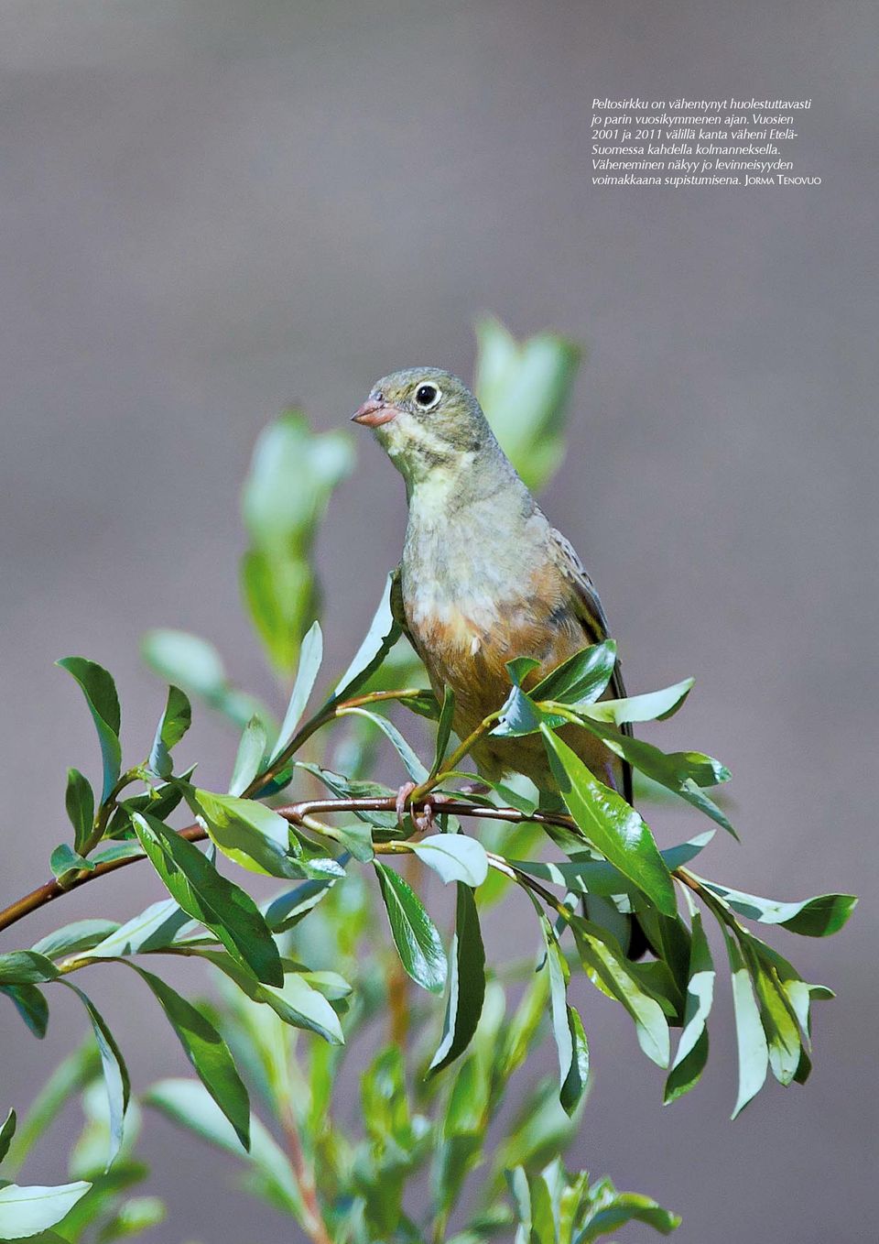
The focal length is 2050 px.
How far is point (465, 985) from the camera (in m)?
0.34
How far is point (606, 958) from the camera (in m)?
0.34
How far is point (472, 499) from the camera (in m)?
0.49
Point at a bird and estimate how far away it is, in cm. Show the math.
Location: (486, 576)
Endpoints: (412, 367), (631, 954)
Apparent span = √((631 − 412)² + (954 − 367)²) = 627 px
Physical span ≈ 14.8 cm
Distance from the camera = focal length × physical span / apparent span = 2050 × 14.8 / 627 = 48.4 cm
